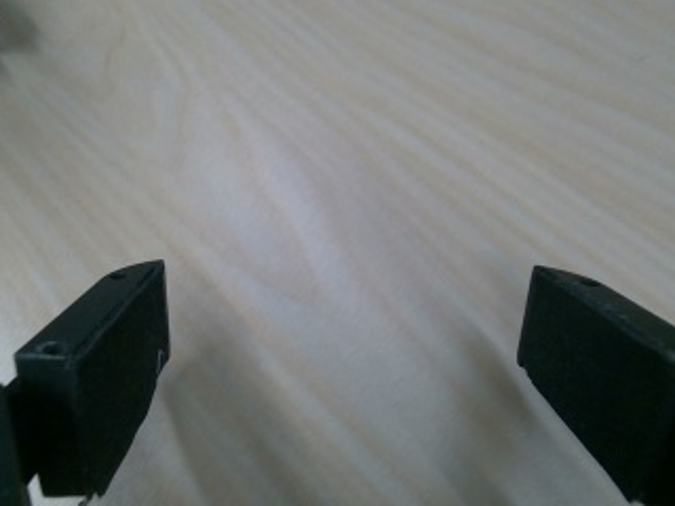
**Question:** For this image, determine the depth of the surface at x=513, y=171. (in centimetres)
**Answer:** Depth: 14.2 cm.

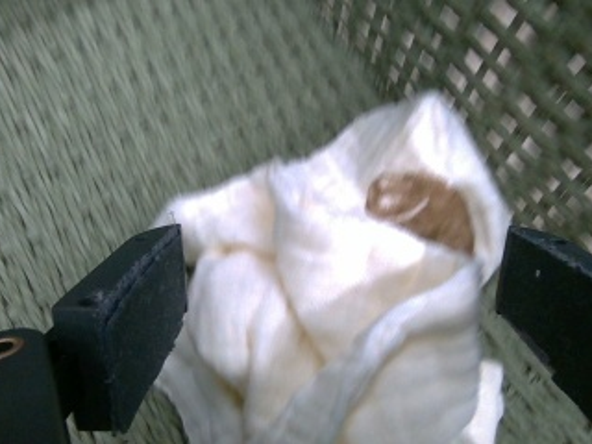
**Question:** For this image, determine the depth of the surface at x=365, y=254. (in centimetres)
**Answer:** Depth: 12.2 cm.

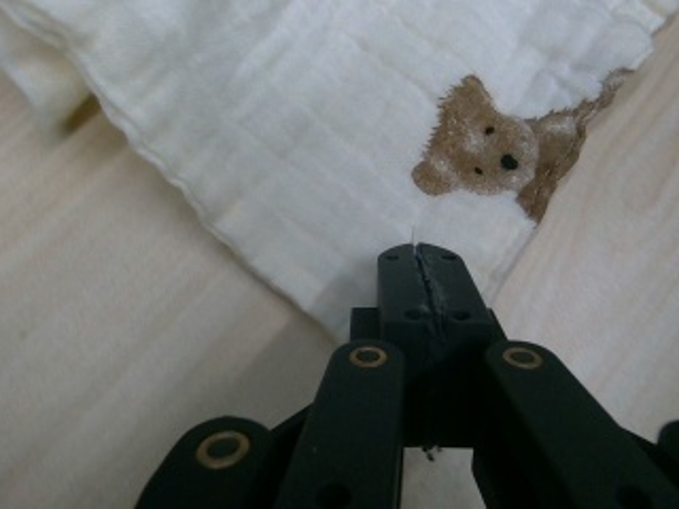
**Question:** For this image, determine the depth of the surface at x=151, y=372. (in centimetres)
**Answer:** Depth: 10.9 cm.

